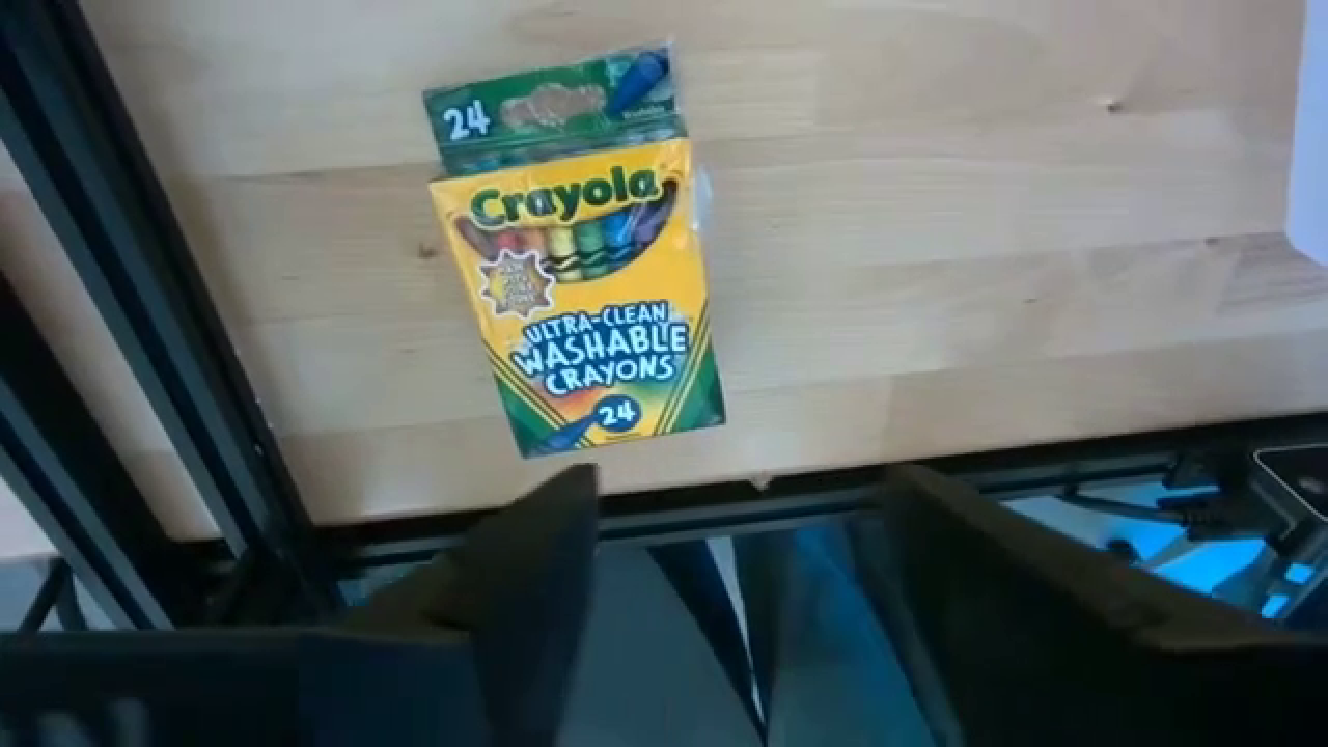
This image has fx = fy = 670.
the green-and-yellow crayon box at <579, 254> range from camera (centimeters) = 18.9
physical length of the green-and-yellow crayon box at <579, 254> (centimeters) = 11.6
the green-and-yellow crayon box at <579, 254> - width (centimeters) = 6.8
